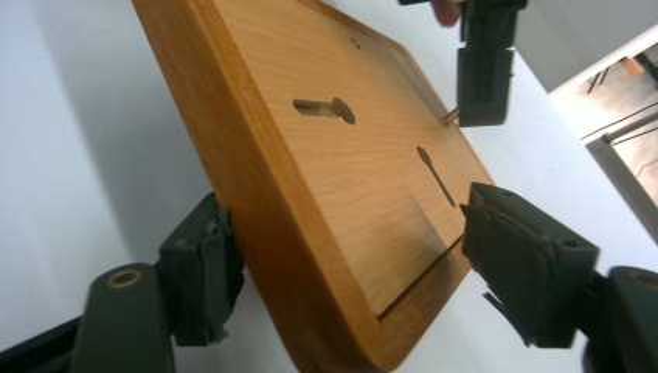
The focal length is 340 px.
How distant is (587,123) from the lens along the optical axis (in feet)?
8.05

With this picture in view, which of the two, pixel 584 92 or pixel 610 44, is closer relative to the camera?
pixel 610 44

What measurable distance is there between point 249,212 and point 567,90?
1.87 m

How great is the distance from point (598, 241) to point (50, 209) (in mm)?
368

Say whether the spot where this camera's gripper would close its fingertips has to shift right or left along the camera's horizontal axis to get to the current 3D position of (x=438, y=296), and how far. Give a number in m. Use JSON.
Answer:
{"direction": "right", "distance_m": 0.019}

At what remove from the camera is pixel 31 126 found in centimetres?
10.5

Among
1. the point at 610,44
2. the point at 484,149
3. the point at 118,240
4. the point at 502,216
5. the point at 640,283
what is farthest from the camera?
the point at 610,44

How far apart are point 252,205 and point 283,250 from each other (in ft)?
0.04

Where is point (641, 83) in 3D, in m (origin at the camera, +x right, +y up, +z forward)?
(3.798, 1.248, 4.070)

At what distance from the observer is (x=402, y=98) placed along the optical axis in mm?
158

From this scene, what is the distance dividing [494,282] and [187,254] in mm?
71

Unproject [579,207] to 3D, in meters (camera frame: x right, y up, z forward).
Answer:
(0.225, -0.019, 0.299)

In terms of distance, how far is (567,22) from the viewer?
1334mm

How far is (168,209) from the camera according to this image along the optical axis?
117 mm

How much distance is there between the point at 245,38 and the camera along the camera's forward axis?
0.08 metres

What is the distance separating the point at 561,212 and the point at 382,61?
214mm

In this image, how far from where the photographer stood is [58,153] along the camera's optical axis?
0.347ft

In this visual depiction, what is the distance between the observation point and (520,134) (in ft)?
0.99

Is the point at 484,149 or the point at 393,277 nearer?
the point at 393,277

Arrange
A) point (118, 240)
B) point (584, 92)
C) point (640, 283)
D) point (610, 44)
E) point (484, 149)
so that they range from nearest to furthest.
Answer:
point (640, 283), point (118, 240), point (484, 149), point (610, 44), point (584, 92)

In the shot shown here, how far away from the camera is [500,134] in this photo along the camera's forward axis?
28.0 centimetres

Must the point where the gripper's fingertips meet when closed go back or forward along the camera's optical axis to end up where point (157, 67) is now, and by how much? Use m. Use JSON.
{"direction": "forward", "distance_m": 0.025}

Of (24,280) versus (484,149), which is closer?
(24,280)

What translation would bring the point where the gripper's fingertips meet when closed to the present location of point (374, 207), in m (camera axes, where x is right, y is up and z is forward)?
(0.003, 0.001, -0.029)

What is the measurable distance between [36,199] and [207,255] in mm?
72

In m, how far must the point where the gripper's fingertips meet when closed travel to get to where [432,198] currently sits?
0.03

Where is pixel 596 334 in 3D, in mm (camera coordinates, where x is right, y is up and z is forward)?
(50, -28, 63)
